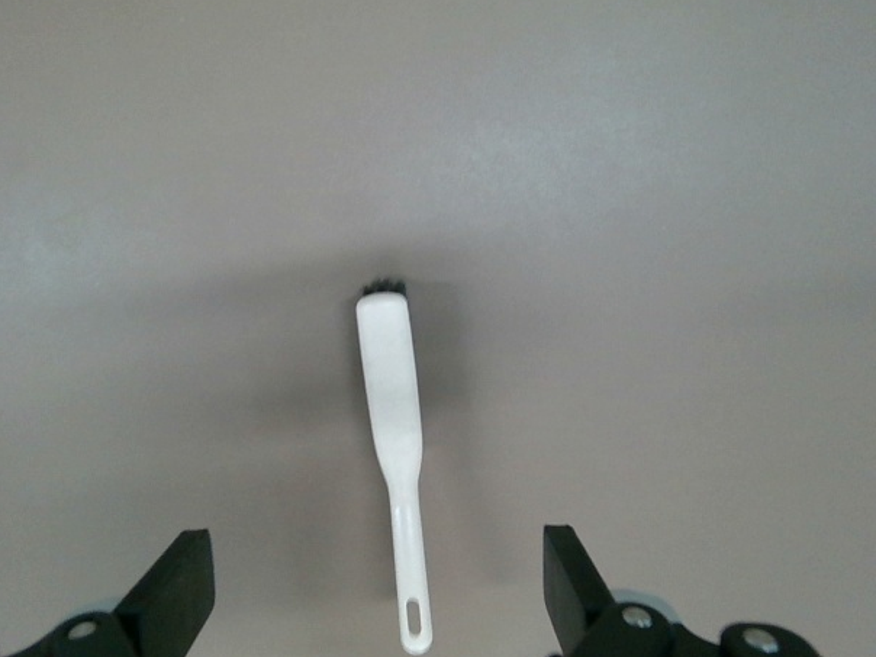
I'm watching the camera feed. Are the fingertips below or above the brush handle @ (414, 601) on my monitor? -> above
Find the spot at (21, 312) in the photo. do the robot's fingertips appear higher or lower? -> lower
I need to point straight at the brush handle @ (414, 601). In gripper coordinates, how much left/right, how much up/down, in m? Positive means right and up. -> (+0.012, -0.181)
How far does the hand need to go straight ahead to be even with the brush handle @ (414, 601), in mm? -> 252
